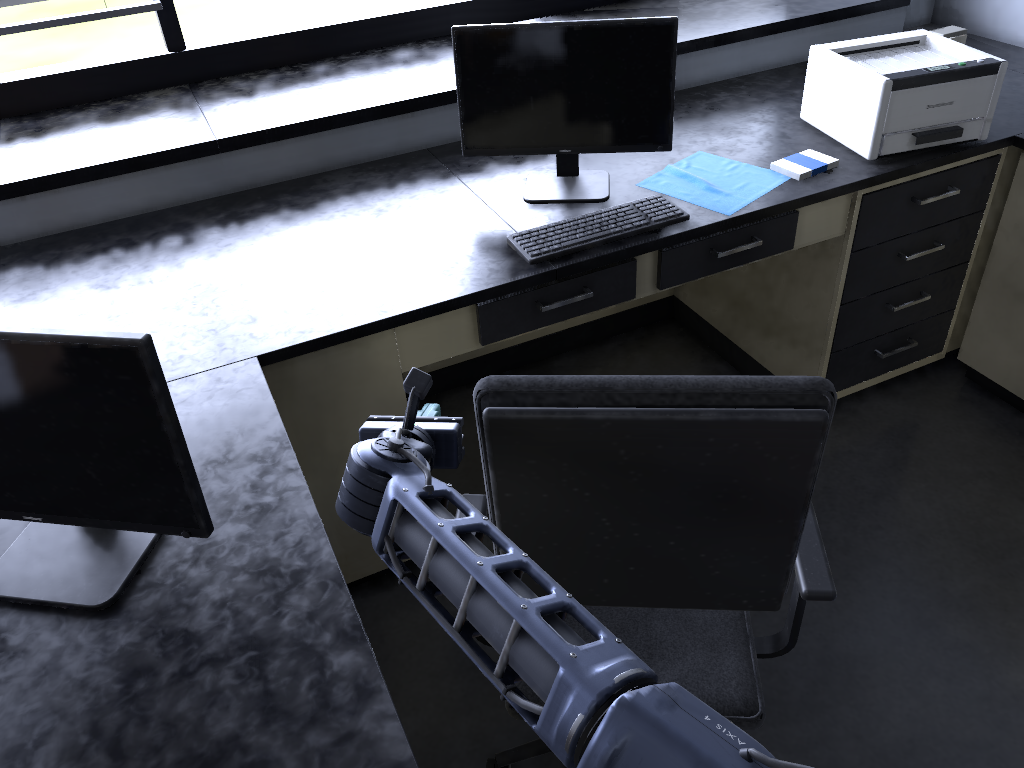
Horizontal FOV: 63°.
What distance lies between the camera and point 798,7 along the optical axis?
2985 mm

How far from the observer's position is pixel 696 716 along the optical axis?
59.6cm

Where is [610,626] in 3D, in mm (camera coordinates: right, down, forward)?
(191, 471, 1639)

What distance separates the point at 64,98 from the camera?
2583 millimetres

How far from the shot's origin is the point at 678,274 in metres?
2.12

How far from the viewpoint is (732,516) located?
3.549ft

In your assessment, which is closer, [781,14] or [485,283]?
[485,283]

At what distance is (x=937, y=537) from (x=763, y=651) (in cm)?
99.2

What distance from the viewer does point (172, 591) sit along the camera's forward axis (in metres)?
1.24

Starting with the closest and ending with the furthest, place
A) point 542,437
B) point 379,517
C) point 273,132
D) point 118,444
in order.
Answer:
point 379,517, point 542,437, point 118,444, point 273,132

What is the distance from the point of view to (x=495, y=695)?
6.748ft

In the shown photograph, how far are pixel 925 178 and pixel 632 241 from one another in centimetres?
94.2

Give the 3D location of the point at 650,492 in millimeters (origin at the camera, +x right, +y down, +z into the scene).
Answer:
(175, 137, 1063)

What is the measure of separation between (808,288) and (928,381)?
718mm

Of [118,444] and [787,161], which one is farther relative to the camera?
[787,161]

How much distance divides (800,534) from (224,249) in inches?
61.53

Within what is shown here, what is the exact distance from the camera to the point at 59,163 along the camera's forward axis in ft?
7.28

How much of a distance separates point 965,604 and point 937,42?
1.56 meters

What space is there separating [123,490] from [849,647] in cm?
174.8

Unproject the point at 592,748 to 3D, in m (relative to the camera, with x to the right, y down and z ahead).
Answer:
(0.056, 0.252, 0.582)

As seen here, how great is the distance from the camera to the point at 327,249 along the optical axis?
206.9cm

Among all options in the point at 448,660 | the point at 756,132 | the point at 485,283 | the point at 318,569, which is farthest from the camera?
the point at 756,132

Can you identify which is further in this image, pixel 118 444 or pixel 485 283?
pixel 485 283
